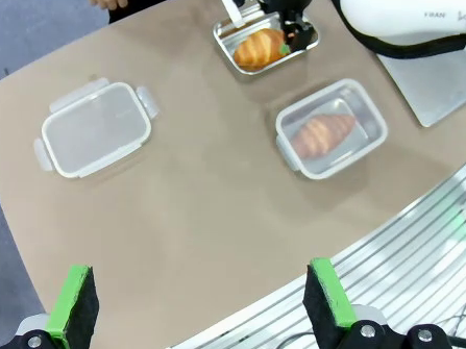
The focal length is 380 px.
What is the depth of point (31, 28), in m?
1.699
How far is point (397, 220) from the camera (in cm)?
78.8
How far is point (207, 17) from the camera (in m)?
0.729
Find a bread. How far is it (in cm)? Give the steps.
Pixel: (322, 134)
Endpoints: (309, 119), (336, 146)
Size in pixels = √((336 - 309)² + (146 - 119)²) = 38 px
Real size ≈ 6.6 cm
Depth = focal length × real size / size in pixels = 380 × 6.6 / 38 = 66.0 cm
